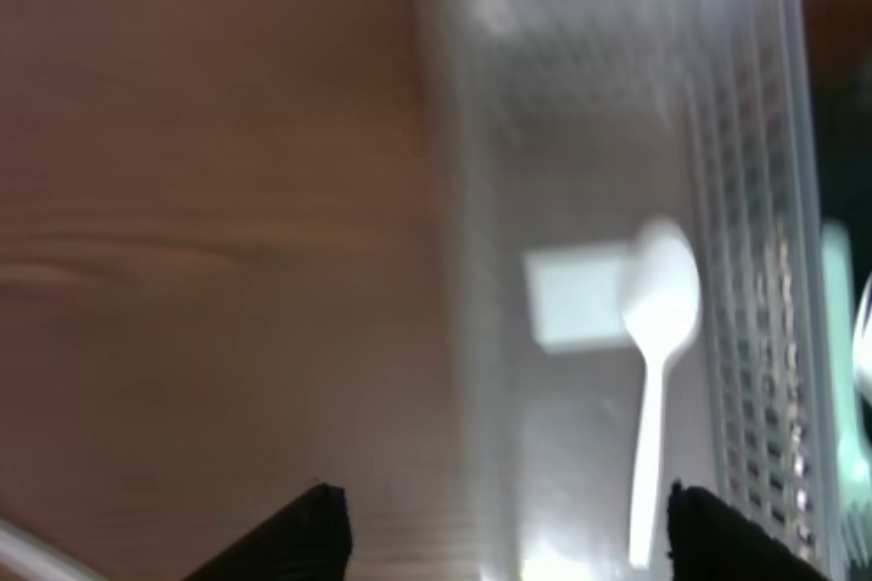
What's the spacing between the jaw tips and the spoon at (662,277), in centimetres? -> 21.4 cm
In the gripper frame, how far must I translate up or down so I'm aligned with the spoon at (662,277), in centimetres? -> 3.6 cm down
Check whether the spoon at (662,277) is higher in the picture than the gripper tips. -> yes
